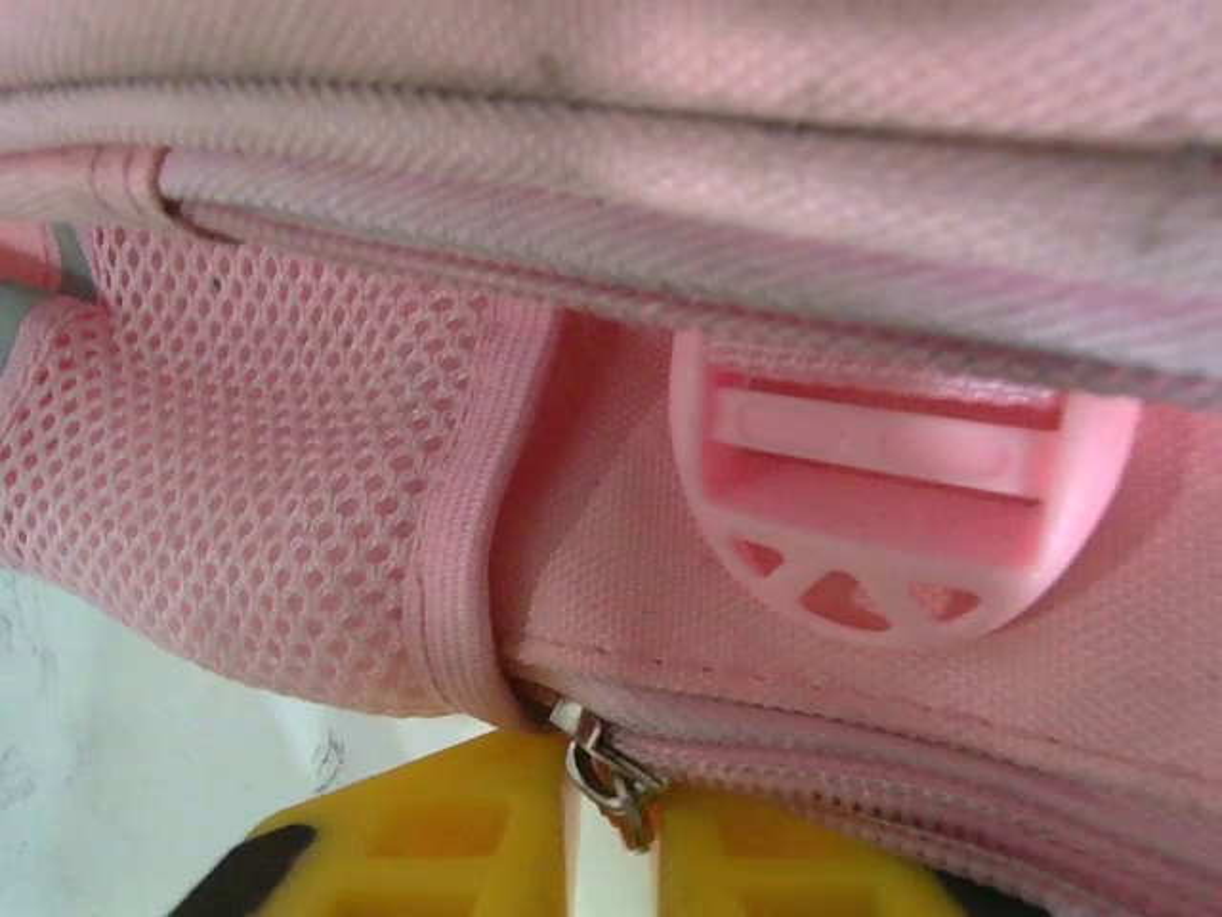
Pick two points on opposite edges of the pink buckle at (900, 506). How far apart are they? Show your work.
True size ≈ 3.1 cm
Edges: (678, 472), (1091, 536)
Size in the image = sqrt((1091 - 678)^2 + (536 - 472)^2) = 418 px
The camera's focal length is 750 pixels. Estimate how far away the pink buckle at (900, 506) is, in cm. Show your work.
Depth = focal length * true size / size in the image = 750 * 3.1 / 418 = 5.6 cm
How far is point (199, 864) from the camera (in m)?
0.17
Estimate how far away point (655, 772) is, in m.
0.07
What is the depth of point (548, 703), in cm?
7.6
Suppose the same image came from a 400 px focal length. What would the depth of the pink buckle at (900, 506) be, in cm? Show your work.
Depth = focal length * true size / size in the image = 400 * 3.1 / 418 = 3.0 cm
